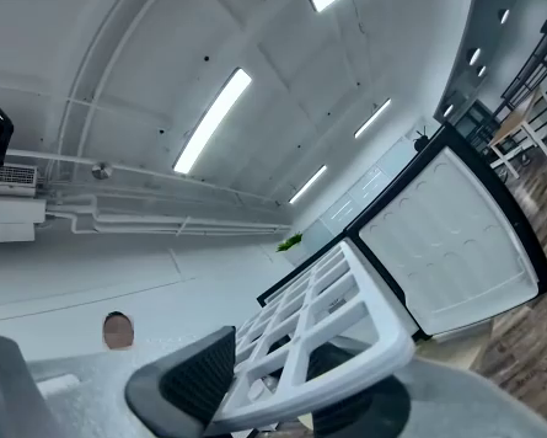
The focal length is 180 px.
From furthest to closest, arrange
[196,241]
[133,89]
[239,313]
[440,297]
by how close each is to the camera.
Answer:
[196,241] → [239,313] → [133,89] → [440,297]

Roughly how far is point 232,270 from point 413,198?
10.708ft

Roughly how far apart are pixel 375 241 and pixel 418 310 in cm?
24.8

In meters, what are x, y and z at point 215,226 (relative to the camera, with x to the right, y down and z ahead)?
(-0.993, 0.127, 3.113)

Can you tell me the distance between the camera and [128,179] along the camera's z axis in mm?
2217

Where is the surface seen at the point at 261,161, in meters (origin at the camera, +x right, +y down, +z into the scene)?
(-0.268, -1.258, 4.030)

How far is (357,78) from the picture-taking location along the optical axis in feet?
11.528

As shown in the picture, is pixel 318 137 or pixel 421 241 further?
pixel 318 137

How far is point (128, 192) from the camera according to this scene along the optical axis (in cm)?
210.9

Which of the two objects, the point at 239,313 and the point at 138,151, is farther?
the point at 239,313

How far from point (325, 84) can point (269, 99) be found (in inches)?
51.79

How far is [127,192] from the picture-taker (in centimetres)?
209.5

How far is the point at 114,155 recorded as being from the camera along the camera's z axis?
197.2cm

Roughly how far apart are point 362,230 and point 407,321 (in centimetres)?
38.2

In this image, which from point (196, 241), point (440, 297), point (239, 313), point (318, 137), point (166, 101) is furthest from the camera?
point (318, 137)

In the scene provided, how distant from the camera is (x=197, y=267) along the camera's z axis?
2828mm

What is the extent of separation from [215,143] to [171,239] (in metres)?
1.757

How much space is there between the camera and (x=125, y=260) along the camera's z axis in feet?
6.947

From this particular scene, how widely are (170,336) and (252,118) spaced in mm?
3453

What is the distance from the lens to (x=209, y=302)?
250.4 cm

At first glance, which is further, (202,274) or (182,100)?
(202,274)

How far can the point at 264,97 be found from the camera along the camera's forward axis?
110.99 inches

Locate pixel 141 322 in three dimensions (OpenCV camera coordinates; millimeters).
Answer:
(-1559, 1181, 1703)
